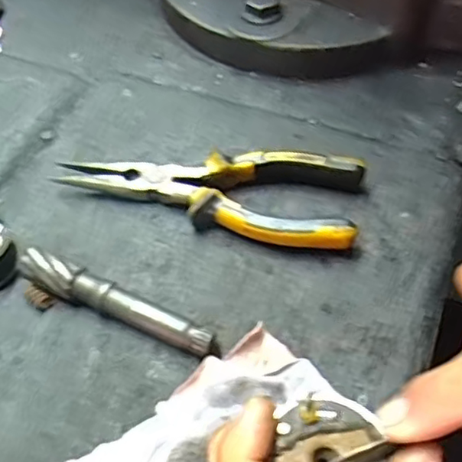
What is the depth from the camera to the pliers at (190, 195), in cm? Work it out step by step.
Opposite edges: (66, 185), (350, 221)
True span across the view ≈ 18.1 cm
Span in pixels = √((350 − 66)² + (221 − 185)²) = 286 px
Focal length ≈ 600 px
Distance = focal length × true span / span in pixels = 600 × 18.1 / 286 = 38.0 cm
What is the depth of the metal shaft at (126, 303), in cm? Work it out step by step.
Opposite edges: (18, 258), (219, 352)
True span across the view ≈ 12.4 cm
Span in pixels = √((219 − 18)² + (352 − 258)²) = 222 px
Distance = focal length × true span / span in pixels = 600 × 12.4 / 222 = 33.5 cm
